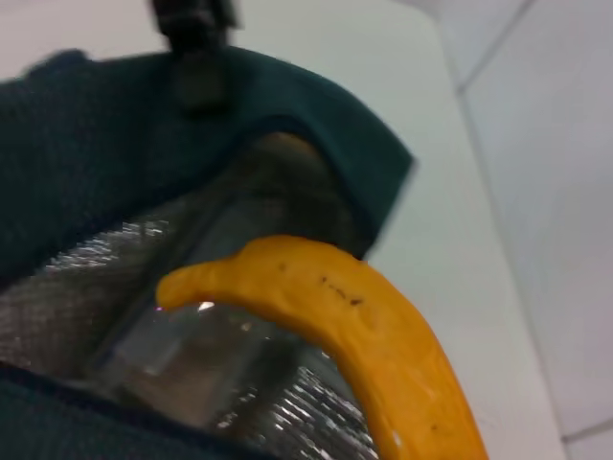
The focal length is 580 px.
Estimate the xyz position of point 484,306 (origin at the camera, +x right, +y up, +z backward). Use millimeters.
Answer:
(153, -66, -520)

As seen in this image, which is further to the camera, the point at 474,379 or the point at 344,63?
the point at 344,63

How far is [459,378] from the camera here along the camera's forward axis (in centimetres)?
46.9

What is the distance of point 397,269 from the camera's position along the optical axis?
499mm

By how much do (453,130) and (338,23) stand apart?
17.5 centimetres

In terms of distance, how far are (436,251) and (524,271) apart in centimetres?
9.0

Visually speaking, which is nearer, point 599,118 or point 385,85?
point 599,118

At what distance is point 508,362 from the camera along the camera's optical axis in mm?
499

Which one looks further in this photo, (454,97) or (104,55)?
(454,97)

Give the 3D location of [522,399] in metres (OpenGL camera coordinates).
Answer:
(0.174, -0.139, -0.485)

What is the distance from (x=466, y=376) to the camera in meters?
0.473

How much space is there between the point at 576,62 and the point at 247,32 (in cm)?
30.0

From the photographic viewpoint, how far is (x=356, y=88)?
1.979ft

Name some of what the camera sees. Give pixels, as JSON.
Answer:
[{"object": "lunch box", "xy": [182, 359]}, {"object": "banana", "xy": [383, 331]}, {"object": "bag", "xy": [87, 152]}]

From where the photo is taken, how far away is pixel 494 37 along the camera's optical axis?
0.616 metres

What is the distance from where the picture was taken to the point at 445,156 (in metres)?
0.607

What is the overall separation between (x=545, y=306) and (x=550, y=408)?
8.7cm

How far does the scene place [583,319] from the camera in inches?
18.85
